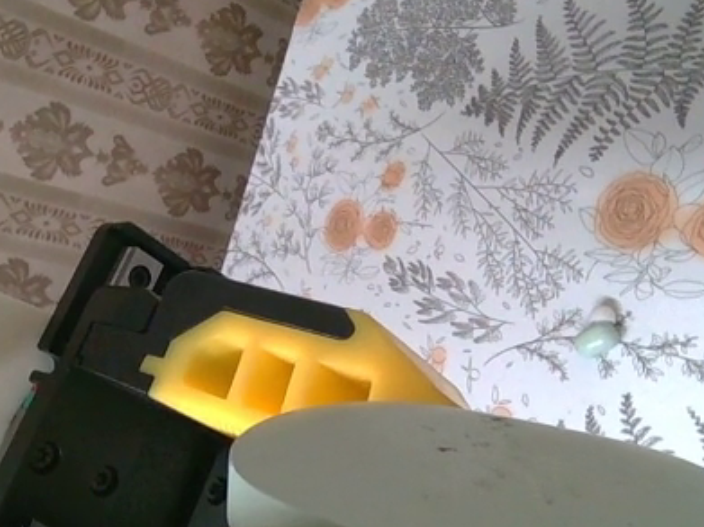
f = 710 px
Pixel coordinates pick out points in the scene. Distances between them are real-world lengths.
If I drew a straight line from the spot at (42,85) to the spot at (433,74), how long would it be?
32.8 cm.

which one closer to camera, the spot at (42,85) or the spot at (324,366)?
The spot at (324,366).

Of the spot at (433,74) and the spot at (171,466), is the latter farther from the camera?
No.

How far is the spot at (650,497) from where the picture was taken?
7.7 cm.

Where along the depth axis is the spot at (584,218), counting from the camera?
39.3 cm.

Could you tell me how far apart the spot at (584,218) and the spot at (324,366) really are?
30.5 cm.

